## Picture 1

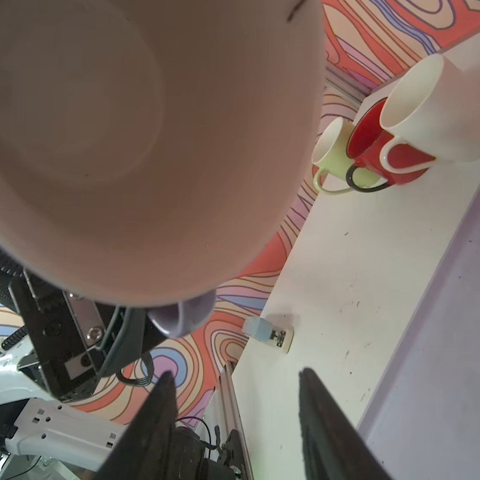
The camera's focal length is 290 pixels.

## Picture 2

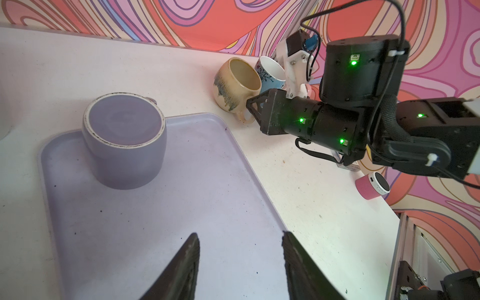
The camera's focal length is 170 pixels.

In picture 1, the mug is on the right.
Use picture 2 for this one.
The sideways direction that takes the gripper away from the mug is right.
